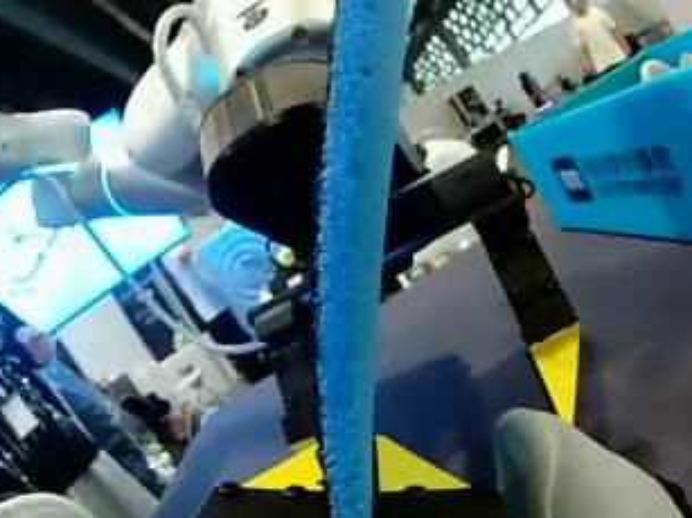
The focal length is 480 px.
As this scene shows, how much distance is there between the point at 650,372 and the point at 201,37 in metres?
0.36

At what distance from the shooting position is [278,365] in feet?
0.69

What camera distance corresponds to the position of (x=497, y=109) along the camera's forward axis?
280.39 inches

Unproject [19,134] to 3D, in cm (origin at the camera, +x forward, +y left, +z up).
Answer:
(48.2, 41.4, 15.9)

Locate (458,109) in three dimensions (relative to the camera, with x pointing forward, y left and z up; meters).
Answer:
(7.303, -1.820, 2.443)

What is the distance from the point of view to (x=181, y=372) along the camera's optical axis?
13.785ft

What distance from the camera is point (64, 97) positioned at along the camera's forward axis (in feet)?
18.14

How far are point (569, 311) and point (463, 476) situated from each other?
0.557ft

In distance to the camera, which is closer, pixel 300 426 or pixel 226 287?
pixel 300 426

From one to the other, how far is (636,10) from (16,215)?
7121mm

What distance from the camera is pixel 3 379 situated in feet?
3.82

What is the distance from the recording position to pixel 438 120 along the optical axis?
7.45 meters

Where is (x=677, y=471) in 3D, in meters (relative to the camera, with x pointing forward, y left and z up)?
(0.165, -0.154, -0.099)

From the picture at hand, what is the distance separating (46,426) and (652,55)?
173.3 centimetres

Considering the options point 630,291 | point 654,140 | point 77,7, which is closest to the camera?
point 654,140

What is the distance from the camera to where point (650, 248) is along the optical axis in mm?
371

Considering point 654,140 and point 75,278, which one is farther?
point 75,278

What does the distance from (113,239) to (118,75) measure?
512.4cm

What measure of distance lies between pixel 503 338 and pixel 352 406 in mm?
383

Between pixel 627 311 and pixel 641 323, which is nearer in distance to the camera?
pixel 641 323

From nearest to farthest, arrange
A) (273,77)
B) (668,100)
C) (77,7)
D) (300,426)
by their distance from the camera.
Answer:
(273,77) → (300,426) → (668,100) → (77,7)

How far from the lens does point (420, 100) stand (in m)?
7.55

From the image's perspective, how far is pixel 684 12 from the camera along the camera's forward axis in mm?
3981
